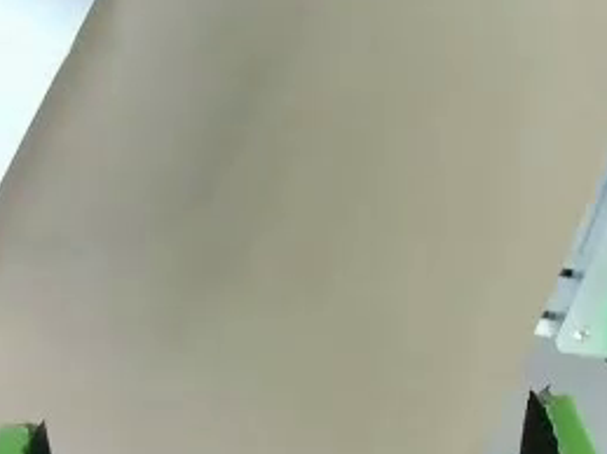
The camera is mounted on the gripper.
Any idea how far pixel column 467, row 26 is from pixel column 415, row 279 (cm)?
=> around 9.7 cm
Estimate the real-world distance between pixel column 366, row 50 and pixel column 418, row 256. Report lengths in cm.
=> around 8.1 cm
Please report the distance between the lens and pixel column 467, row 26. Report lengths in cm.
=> around 27.4 cm
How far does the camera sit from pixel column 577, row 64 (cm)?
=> around 28.4 cm
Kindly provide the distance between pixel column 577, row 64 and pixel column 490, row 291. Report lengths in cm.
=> around 9.3 cm
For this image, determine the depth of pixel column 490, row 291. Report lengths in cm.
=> around 32.2 cm
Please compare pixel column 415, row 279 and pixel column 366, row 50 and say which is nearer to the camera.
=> pixel column 366, row 50
